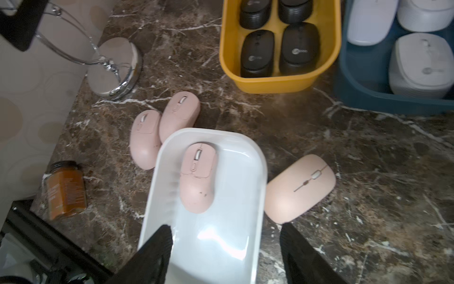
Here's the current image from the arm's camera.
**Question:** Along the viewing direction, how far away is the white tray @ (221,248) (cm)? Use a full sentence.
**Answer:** The white tray is at a depth of 25.8 cm.

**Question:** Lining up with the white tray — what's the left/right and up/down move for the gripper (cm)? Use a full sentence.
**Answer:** For the TCP to aim directly at the white tray, the required in-plane correction is 0.9 cm to the left and 17.3 cm down.

